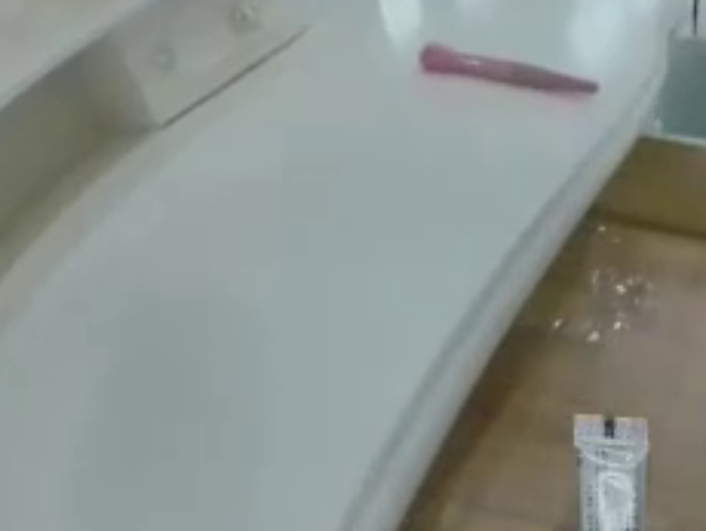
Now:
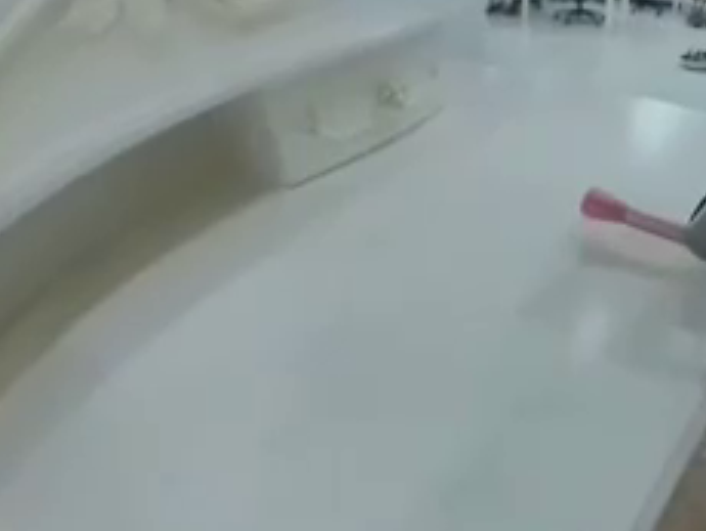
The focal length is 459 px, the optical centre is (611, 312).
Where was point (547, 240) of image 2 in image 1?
[396, 106]
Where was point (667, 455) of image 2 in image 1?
[499, 274]
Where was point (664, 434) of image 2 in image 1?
[497, 253]
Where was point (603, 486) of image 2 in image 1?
[421, 315]
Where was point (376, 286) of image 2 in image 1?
[224, 186]
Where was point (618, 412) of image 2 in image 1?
[447, 241]
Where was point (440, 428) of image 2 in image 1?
[264, 291]
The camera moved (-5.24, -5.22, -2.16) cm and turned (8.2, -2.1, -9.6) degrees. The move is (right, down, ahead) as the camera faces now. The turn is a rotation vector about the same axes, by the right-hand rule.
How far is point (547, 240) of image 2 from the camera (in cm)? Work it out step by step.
Match in image 1: (396, 106)
Lens distortion: too large to triangulate
Depth: about 25.9 cm
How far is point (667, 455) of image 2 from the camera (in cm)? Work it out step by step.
Match in image 1: (499, 274)
Lens distortion: small
Without the rotation = (499, 274) rotated by (-8.2, 2.1, 9.6) degrees = (519, 323)
Shift in x = 519 - 667 = -148 px
Pixels from centre = 519 - 611 = -92 px
Depth = (focal length * move right - pixels from centre * move ahead) / shift = (459 * (-5.24) - (-92) * (-2.16)) / (-148) = (-2405.16 - 198.72) / (-148) = -2603.88 / (-148) = 17.6 cm
